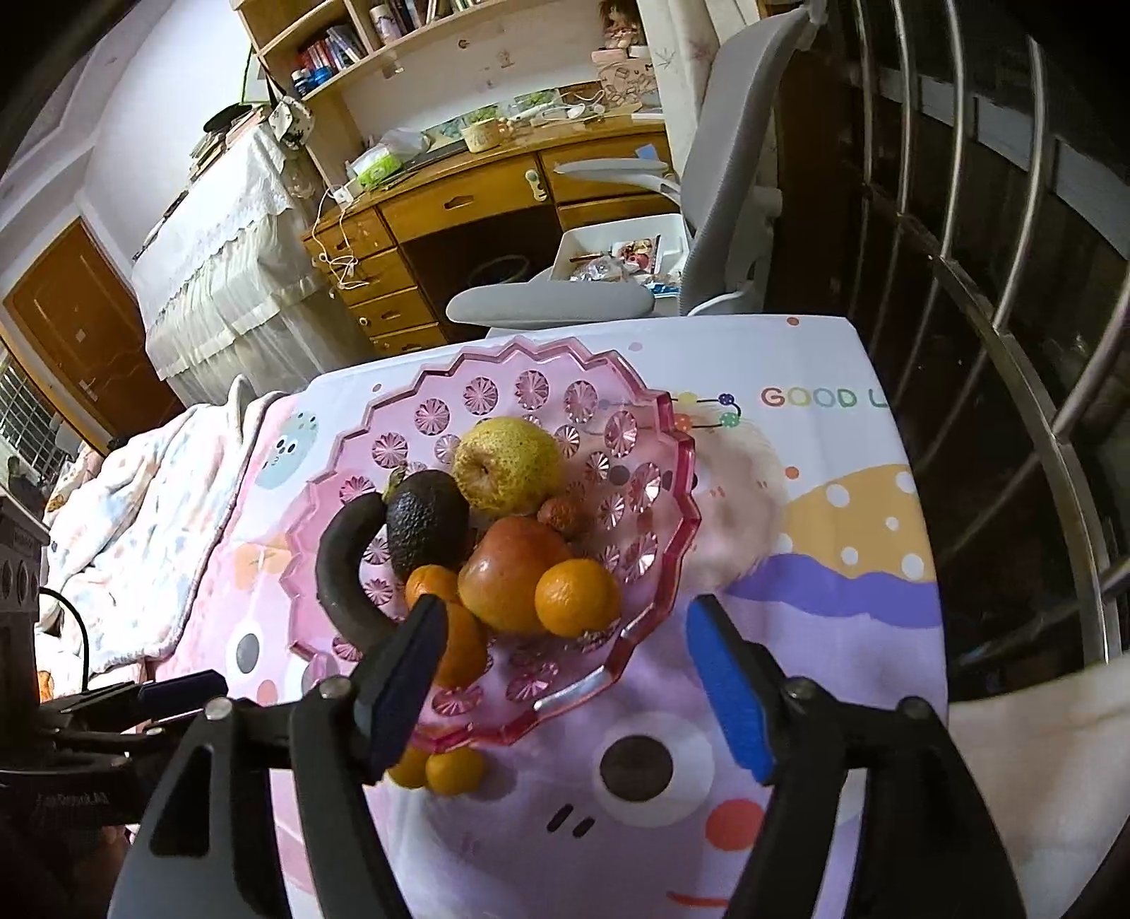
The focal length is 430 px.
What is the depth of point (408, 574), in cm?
26.6
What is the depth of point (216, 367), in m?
1.432
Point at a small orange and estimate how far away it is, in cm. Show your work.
Pixel: (578, 594)
Edges: (536, 609), (617, 585)
Size in the image = sqrt((617 - 536)^2 + (609 - 585)^2) = 84 px
Physical size ≈ 3.9 cm
Distance from the camera = focal length * physical size / size in the image = 430 * 3.9 / 84 = 20.0 cm
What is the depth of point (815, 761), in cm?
5.6
